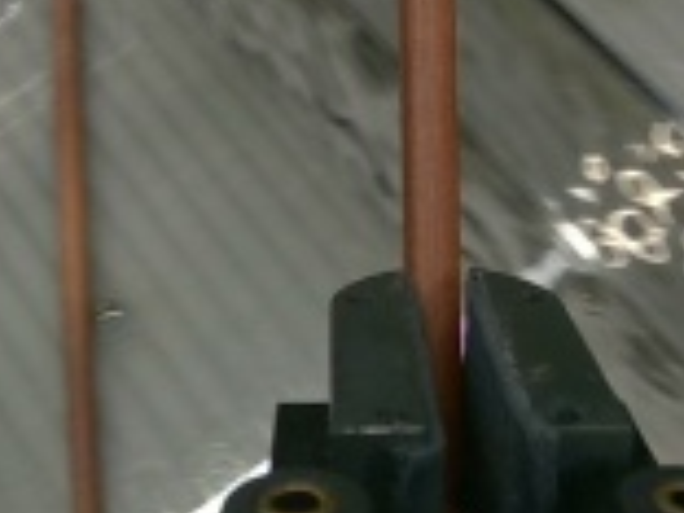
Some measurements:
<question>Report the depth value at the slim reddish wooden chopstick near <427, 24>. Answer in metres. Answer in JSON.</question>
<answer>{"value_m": 0.097}</answer>
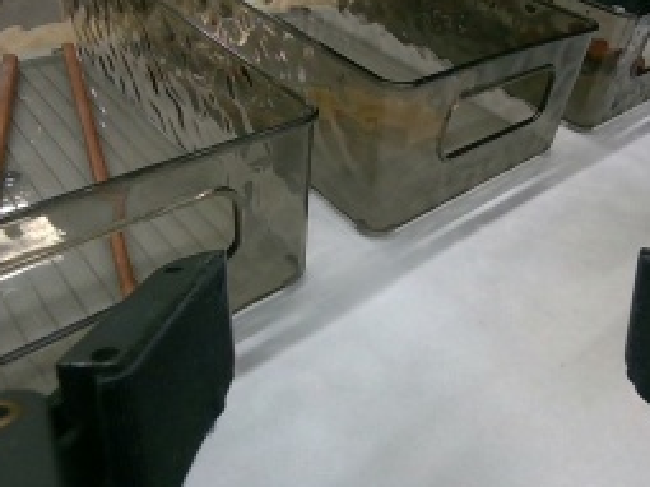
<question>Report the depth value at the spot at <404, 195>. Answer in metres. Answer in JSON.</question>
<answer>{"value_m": 0.245}</answer>
